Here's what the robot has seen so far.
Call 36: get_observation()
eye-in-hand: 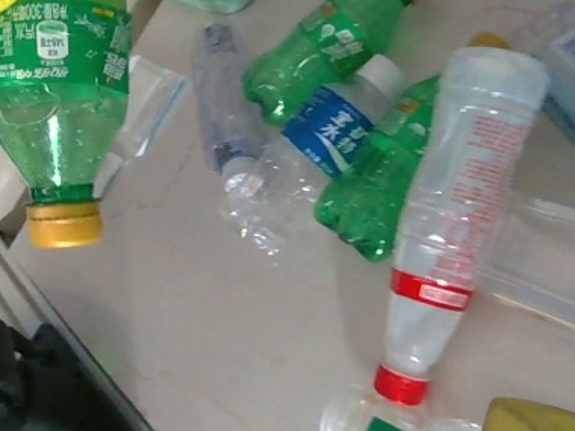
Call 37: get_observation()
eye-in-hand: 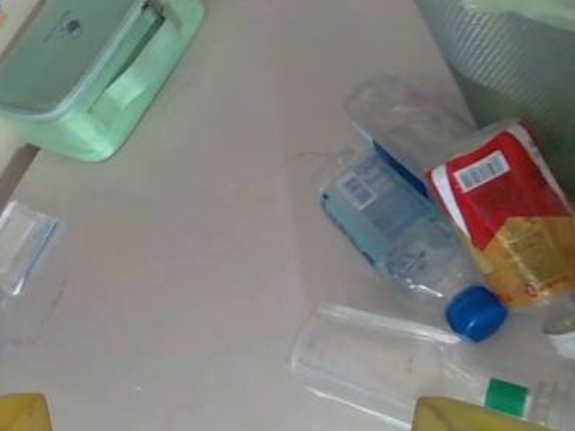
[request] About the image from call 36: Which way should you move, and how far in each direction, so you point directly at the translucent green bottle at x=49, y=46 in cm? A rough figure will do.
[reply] 7 to the left / 3 up
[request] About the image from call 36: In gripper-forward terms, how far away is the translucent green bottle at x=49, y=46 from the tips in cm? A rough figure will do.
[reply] 15
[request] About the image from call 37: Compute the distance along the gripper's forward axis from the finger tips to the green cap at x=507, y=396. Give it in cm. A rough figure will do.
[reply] 16
